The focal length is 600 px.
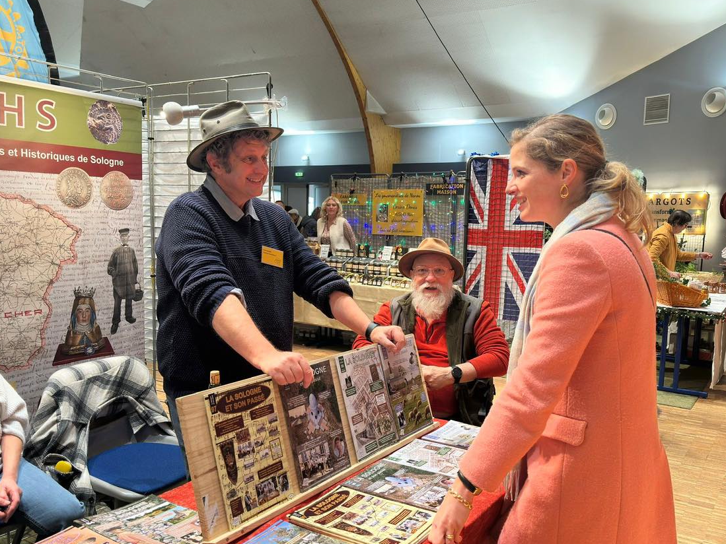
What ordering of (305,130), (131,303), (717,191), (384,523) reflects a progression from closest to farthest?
(384,523) < (131,303) < (717,191) < (305,130)

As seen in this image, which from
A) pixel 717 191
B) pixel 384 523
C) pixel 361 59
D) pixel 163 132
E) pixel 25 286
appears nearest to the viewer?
pixel 384 523

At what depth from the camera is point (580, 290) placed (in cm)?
115

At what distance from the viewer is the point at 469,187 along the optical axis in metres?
5.15

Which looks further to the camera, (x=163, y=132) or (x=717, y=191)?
(x=717, y=191)

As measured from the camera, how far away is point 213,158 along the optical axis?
1.67m

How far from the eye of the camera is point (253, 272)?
172 cm

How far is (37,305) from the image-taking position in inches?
128

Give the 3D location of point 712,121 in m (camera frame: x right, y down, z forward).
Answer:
(4.94, -2.13, 8.41)

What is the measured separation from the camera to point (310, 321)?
6690 millimetres

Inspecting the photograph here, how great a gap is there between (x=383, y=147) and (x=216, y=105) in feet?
37.1

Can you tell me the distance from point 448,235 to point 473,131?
13.5 ft

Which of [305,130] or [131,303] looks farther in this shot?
[305,130]

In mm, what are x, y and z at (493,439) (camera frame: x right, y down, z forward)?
(261, 336, 1189)

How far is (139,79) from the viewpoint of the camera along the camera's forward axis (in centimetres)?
1192

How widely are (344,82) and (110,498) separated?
10.3m

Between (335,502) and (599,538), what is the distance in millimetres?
584

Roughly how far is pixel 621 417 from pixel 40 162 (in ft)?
10.3

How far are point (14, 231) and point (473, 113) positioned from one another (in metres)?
9.50

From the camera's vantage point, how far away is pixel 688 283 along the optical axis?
5.64 meters

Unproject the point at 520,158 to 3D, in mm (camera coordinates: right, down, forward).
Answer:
(358, -257, 1354)

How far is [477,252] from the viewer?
5190 millimetres
